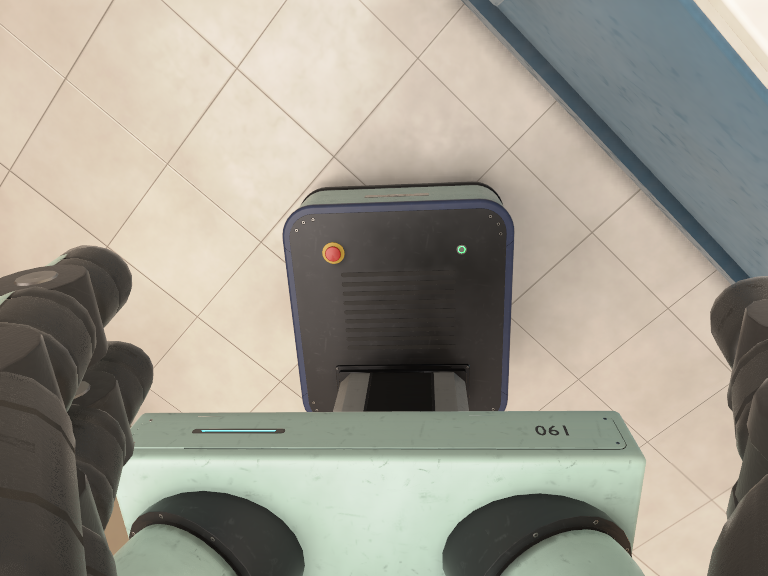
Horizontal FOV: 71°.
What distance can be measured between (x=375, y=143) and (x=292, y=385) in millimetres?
733

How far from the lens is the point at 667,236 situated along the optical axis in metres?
1.341

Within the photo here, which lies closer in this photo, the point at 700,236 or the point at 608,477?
the point at 608,477

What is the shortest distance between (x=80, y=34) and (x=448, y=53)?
859 mm

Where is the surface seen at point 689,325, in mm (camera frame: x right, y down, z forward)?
(808, 99, 1424)

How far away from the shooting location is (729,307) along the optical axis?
0.450 feet

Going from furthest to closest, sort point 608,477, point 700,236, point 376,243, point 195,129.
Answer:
point 195,129 → point 700,236 → point 376,243 → point 608,477

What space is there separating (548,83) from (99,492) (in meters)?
1.203

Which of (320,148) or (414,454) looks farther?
(320,148)

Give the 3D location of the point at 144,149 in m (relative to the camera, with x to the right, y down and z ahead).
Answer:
(-0.600, -0.347, 1.348)

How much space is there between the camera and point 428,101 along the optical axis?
49.69 inches

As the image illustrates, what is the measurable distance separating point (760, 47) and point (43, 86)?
4.803 feet

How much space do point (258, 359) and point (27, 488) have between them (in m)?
1.534

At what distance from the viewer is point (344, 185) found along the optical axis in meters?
1.348

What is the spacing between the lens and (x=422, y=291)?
1.158 metres

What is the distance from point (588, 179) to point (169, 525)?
116.6cm

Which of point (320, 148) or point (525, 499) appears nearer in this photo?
point (525, 499)

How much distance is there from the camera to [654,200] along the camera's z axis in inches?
49.27

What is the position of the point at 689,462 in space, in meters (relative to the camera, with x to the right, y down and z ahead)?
(0.897, 0.513, 1.581)

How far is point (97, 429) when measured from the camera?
4.89 inches

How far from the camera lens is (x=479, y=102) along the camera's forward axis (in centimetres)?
125.6

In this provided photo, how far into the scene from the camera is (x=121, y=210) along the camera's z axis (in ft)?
4.631

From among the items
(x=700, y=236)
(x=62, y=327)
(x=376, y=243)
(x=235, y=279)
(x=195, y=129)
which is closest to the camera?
(x=62, y=327)
